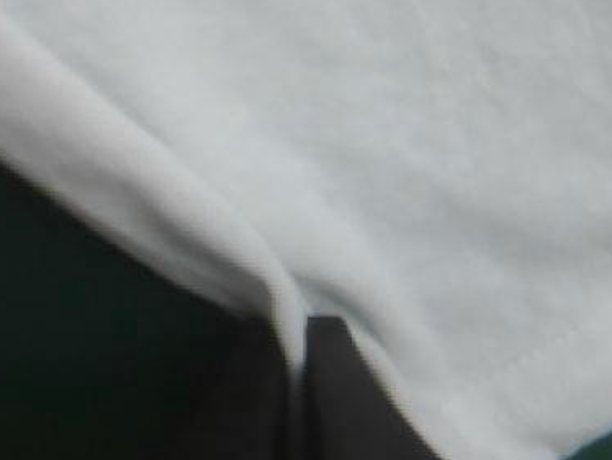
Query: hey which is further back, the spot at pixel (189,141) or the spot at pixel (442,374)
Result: The spot at pixel (442,374).
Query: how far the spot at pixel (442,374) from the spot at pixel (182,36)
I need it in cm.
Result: 6.5 centimeters.
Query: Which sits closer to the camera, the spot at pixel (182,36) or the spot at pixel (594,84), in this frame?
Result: The spot at pixel (182,36).
